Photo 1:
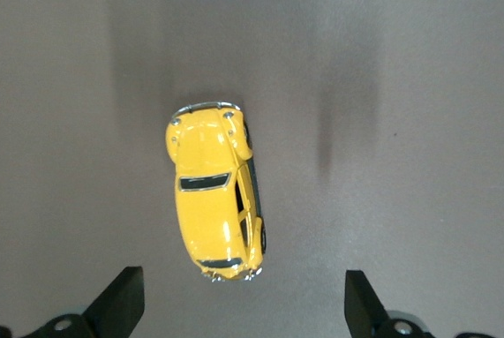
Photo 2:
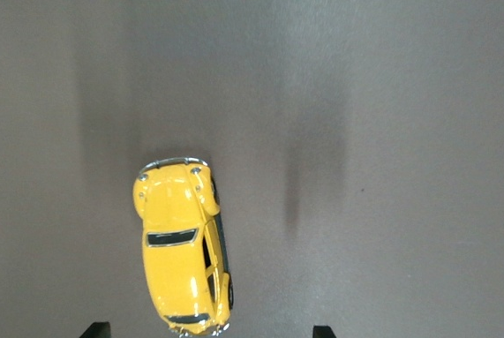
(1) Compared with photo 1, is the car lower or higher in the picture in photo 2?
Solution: lower
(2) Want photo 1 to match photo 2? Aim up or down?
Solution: up
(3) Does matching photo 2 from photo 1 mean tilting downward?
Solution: no
